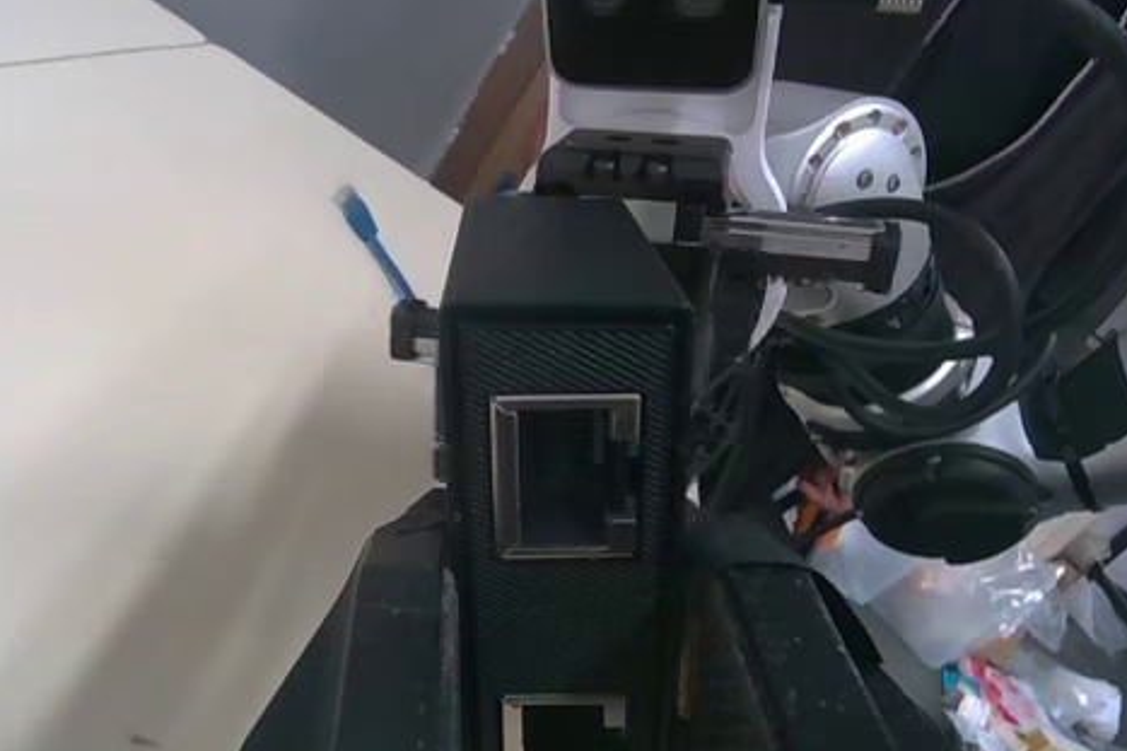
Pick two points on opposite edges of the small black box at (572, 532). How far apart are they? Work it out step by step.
Real size ≈ 1.9 cm
Opposite edges: (454, 532), (676, 532)
Size in the image = 676 − 454 = 222 px
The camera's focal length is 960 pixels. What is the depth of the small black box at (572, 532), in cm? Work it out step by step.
Depth = focal length × real size / size in the image = 960 × 1.9 / 222 = 8.2 cm
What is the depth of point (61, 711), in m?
0.206
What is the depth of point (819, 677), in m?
0.066
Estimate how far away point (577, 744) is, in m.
0.088
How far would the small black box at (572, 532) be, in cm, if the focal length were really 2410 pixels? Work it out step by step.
Depth = focal length × real size / size in the image = 2410 × 1.9 / 222 = 20.6 cm
